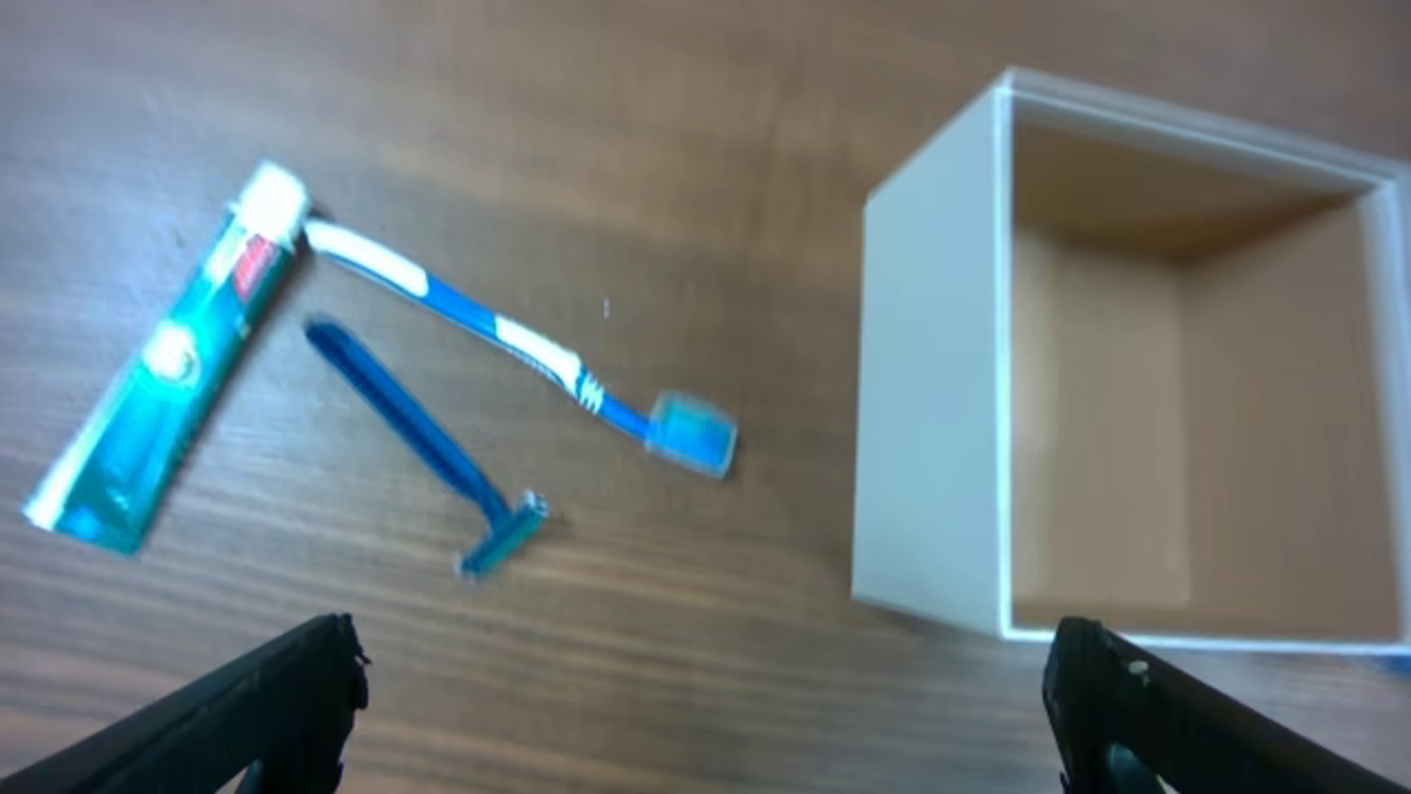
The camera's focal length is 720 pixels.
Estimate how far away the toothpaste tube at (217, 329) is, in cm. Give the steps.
True size ≈ 14.2 cm
Opposite edges: (75, 536), (308, 198)
Size in pixels = √((308 - 75)² + (536 - 198)²) = 411 px
Distance = focal length × true size / size in pixels = 720 × 14.2 / 411 = 24.9 cm
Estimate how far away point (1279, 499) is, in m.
0.31
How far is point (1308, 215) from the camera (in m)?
0.31
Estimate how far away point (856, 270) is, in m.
0.33
